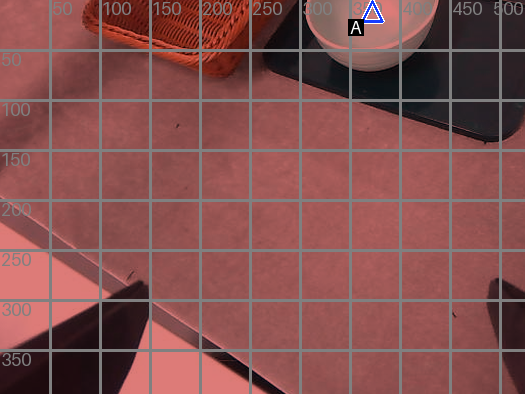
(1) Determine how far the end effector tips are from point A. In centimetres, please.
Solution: 40.1
